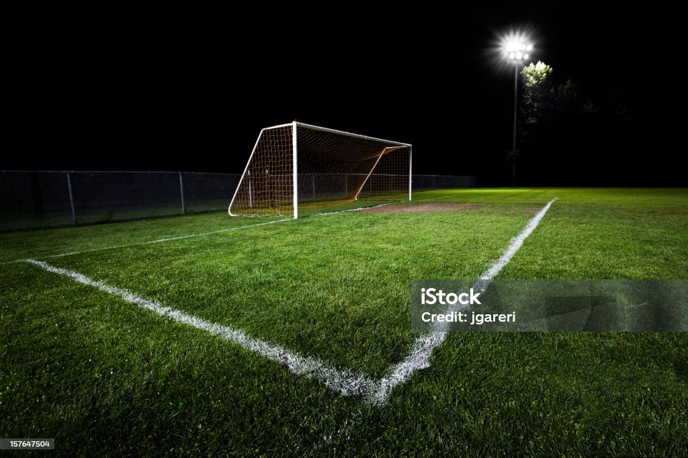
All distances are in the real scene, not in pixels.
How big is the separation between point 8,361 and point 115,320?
59cm

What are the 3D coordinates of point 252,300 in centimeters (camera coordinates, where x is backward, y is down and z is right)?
(-278, 61, -78)

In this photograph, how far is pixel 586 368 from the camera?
5.74ft

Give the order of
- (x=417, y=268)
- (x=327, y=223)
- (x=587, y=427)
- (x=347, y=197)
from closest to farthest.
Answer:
(x=587, y=427)
(x=417, y=268)
(x=327, y=223)
(x=347, y=197)

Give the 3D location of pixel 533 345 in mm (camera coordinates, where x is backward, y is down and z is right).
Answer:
(-2000, 715, 1165)

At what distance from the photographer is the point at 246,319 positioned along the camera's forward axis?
241cm

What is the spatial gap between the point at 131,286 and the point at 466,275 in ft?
11.0

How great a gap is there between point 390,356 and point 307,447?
755 millimetres

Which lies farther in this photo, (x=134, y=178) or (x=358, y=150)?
(x=134, y=178)

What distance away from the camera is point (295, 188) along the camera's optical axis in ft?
27.7

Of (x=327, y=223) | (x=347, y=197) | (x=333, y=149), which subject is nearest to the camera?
(x=327, y=223)

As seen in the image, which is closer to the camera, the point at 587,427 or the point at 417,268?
the point at 587,427

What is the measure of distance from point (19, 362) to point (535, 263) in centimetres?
450

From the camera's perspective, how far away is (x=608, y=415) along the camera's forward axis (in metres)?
1.42

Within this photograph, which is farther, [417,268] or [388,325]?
[417,268]

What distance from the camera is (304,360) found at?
1.88 metres

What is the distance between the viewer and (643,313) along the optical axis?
7.91 feet

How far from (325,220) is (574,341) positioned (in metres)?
6.43

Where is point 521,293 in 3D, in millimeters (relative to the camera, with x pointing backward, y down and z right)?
(-2814, 560, 1529)

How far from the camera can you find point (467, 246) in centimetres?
477

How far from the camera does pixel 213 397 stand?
5.22 ft

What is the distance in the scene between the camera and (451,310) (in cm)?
258

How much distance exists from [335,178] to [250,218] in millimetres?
10446
